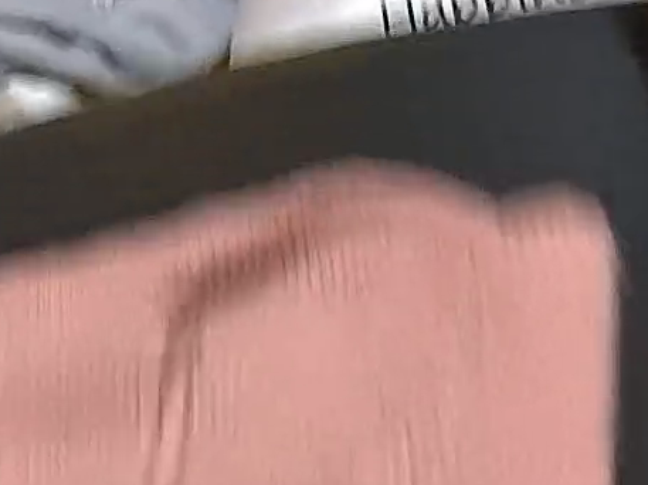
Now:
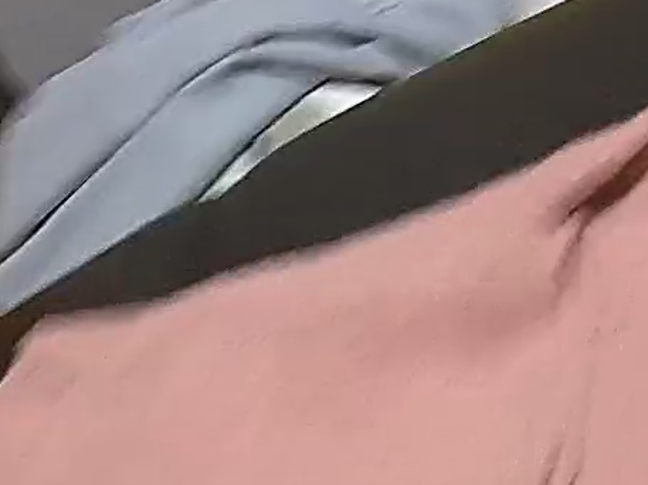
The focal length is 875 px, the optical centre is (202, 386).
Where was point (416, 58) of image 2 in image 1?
[122, 71]
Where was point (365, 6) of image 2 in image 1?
[85, 6]
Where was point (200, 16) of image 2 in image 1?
out of view
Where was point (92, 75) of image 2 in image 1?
out of view
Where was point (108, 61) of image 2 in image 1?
out of view
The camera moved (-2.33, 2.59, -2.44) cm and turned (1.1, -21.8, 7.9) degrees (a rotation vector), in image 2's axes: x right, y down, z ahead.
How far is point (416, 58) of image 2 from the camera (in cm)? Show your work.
In image 1: (122, 71)
Lens distortion: too large to triangulate
Estimated depth ≈ 67.5 cm
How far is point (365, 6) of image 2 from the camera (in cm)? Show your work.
In image 1: (85, 6)
Lens distortion: too large to triangulate
Estimated depth ≈ 69.2 cm
